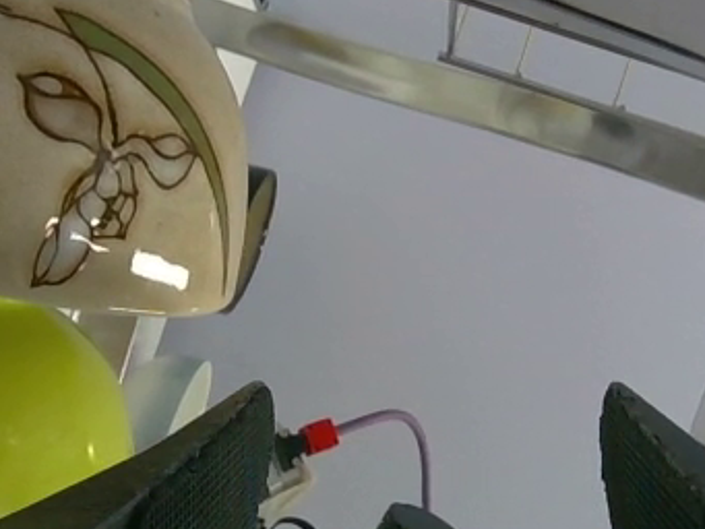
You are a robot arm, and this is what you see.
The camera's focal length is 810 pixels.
depth at the cream leaf-patterned bowl at (25, 110) - 14.1 cm
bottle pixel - Bottle not visible
